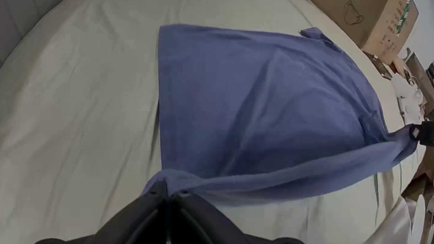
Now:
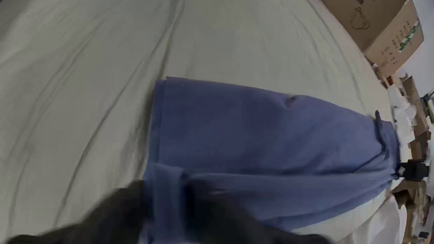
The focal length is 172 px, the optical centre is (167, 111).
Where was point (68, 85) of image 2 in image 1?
[80, 168]
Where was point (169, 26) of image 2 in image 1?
[156, 95]
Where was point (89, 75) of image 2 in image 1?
[94, 158]
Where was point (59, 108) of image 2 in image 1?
[76, 189]
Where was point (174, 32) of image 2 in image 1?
[161, 102]
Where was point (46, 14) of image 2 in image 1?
[47, 88]
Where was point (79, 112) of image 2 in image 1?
[92, 191]
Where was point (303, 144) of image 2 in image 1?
[285, 194]
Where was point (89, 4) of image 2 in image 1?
[83, 76]
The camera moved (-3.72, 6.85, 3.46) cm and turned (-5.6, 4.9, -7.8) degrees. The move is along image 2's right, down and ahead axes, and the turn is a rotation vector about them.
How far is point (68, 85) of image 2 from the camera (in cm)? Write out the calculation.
Same point in image 1: (80, 168)
Lens distortion: too large to triangulate
Depth ≈ 16.8 cm
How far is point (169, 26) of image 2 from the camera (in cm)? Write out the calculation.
Same point in image 1: (156, 95)
Lens distortion: too large to triangulate
Depth ≈ 22.9 cm
